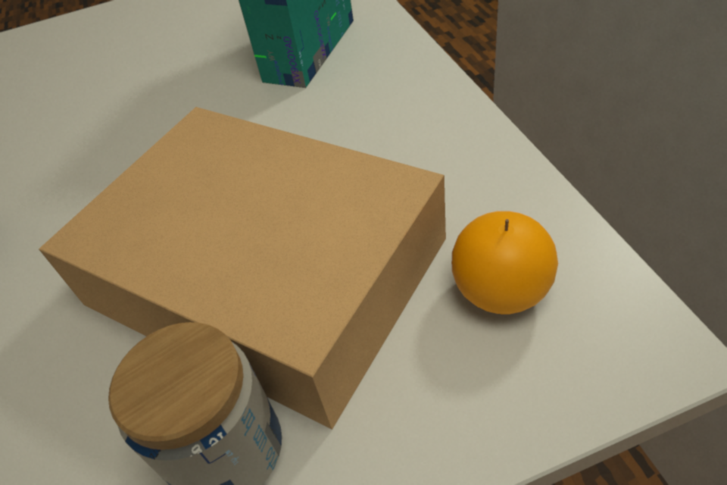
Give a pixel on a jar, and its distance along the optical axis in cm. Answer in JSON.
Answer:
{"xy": [195, 408], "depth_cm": 32.6}

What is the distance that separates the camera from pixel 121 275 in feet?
1.436

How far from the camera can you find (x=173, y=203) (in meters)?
0.483

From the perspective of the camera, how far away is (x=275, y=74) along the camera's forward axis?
706 millimetres

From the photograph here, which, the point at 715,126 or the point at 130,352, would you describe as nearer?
the point at 130,352

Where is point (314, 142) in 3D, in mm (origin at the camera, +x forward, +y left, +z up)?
(512, 42, 86)

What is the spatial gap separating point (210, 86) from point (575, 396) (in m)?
0.550

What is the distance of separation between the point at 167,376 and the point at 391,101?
0.427 meters

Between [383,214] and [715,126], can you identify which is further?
[715,126]

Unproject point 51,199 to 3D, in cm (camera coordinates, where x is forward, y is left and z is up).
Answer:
(62.6, 32.7, 4.5)

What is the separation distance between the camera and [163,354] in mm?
352

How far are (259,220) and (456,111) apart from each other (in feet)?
0.934

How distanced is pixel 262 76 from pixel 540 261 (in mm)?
439

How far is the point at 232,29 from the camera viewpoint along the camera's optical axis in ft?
2.695

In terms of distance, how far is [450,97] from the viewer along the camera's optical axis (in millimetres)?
660

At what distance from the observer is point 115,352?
0.488 meters

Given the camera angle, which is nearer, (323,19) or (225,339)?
(225,339)

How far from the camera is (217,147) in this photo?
20.65 inches
